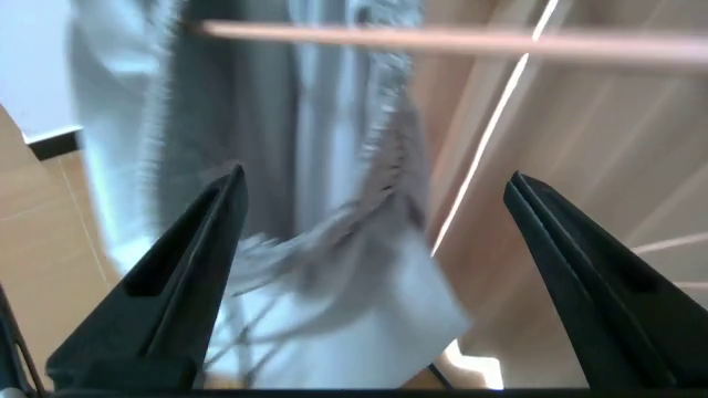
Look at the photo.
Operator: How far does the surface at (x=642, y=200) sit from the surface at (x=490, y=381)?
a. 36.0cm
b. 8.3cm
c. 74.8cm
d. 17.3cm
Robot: c. 74.8cm
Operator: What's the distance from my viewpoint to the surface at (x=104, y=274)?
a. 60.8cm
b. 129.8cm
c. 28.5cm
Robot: b. 129.8cm
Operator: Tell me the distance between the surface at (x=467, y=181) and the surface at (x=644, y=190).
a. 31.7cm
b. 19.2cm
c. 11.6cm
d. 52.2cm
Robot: a. 31.7cm
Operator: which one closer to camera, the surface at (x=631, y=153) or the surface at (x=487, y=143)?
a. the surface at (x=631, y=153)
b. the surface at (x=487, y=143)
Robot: a. the surface at (x=631, y=153)
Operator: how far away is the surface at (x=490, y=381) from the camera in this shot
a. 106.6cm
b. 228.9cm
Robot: a. 106.6cm
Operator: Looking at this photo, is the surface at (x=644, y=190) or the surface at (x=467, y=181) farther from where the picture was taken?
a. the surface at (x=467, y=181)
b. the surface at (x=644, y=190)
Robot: a. the surface at (x=467, y=181)
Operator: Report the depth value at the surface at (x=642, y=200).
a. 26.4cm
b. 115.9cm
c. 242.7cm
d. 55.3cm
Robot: d. 55.3cm
